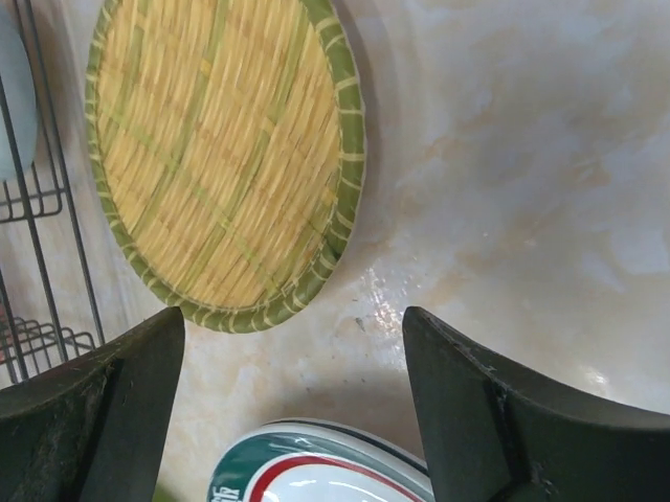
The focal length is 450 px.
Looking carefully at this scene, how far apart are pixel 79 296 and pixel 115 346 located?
29.1cm

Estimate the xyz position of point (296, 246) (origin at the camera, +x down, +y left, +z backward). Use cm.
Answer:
(-0.2, 1.6, -18.9)

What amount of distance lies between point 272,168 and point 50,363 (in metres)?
0.355

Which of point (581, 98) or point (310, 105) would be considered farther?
point (310, 105)

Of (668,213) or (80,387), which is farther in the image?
(668,213)

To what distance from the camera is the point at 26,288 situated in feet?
1.329

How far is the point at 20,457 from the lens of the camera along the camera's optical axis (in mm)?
58

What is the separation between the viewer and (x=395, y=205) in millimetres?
178

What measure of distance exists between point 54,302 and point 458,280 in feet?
1.164

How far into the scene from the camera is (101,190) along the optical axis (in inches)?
9.94

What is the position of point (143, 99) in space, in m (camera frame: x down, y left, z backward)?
(-0.079, 0.100, -0.229)

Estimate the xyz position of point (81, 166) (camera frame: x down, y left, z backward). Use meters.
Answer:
(-0.059, 0.176, -0.303)

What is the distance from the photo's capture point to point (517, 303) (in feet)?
0.527

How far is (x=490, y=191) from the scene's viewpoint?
0.158 m

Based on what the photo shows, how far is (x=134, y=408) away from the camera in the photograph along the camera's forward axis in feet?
0.325

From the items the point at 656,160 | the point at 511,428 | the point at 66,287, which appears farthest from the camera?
the point at 66,287

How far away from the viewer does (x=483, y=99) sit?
0.152 m

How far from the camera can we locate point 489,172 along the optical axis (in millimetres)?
156

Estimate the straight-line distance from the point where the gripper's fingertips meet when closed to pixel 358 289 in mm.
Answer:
54

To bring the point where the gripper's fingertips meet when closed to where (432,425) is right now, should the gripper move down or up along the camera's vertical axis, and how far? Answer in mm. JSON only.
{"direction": "down", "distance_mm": 23}

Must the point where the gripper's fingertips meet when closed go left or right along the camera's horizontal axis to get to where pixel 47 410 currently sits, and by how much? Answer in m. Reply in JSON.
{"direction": "left", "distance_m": 0.031}

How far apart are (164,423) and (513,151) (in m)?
0.135

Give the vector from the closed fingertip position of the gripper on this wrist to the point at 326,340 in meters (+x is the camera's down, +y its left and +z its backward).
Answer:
(0.021, -0.009, -0.065)

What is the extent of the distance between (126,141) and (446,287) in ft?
0.611

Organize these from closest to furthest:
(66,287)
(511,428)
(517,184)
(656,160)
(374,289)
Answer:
(511,428), (656,160), (517,184), (374,289), (66,287)

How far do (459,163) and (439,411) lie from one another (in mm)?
87

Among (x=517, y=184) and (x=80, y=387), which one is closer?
(x=80, y=387)
